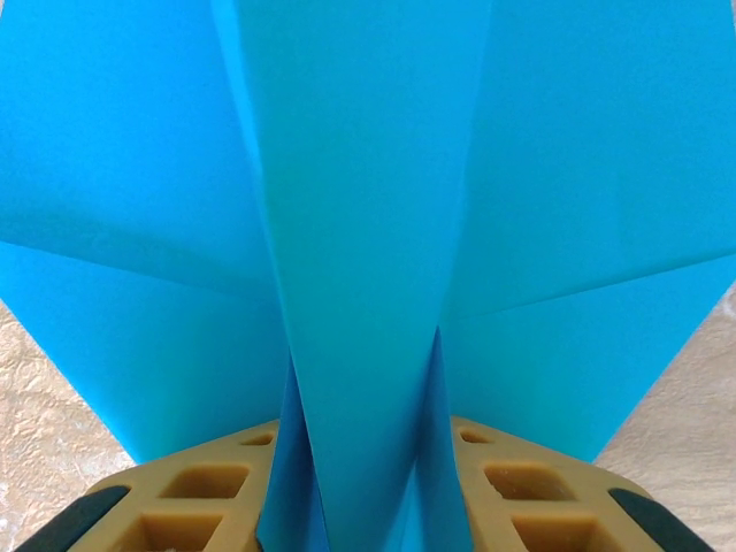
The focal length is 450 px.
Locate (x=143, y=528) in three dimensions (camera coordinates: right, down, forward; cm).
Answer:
(-2.9, 3.4, 5.9)

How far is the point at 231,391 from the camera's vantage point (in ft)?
0.27

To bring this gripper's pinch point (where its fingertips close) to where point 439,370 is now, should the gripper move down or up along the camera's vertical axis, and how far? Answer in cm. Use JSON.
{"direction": "up", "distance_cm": 1.7}

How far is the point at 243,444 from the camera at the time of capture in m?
0.08

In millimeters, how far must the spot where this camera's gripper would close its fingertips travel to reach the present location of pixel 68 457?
74

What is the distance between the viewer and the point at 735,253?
0.260 ft

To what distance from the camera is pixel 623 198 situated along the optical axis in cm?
8.1

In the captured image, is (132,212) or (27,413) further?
(27,413)

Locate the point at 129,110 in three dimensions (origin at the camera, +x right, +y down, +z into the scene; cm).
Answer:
(-3.5, -2.4, 6.6)

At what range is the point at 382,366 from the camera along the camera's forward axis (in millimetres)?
76

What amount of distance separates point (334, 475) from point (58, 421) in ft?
0.23

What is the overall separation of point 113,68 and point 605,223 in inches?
3.31

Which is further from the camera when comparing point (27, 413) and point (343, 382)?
point (27, 413)

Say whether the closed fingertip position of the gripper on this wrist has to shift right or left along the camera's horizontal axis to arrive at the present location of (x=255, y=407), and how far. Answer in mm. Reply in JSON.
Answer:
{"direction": "left", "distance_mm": 21}

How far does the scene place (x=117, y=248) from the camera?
7.4 centimetres

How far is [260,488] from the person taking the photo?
0.07 meters

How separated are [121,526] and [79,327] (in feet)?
0.11

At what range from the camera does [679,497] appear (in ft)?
0.29

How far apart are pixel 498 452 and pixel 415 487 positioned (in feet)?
0.08

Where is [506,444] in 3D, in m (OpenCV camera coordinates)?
(0.024, 0.029, 0.077)

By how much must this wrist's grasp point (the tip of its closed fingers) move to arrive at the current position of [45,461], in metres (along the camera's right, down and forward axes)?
(-0.078, 0.012, 0.015)

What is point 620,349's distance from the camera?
0.274 ft
